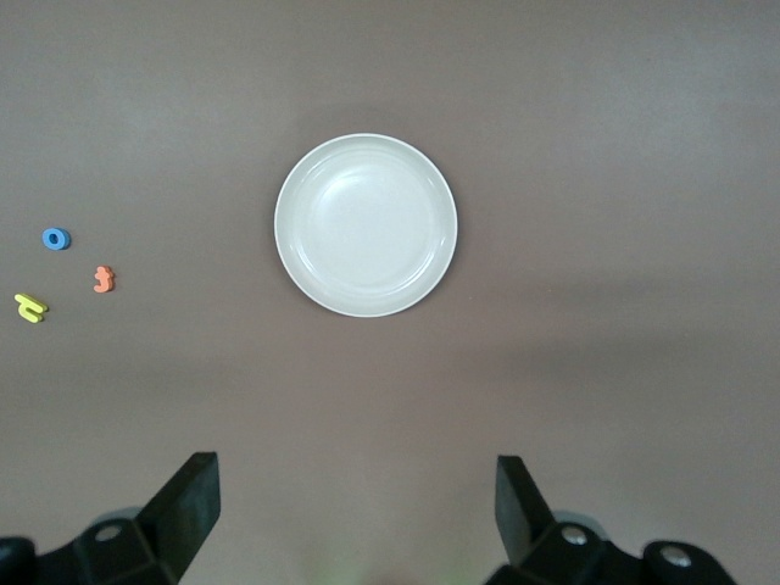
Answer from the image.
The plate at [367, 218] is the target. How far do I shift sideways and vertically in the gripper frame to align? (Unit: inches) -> 0.6 in to the left, 4.0 in up
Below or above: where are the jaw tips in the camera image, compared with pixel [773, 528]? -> above
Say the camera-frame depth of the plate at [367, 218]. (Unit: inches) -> 20.8 in
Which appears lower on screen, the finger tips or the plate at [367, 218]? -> the finger tips
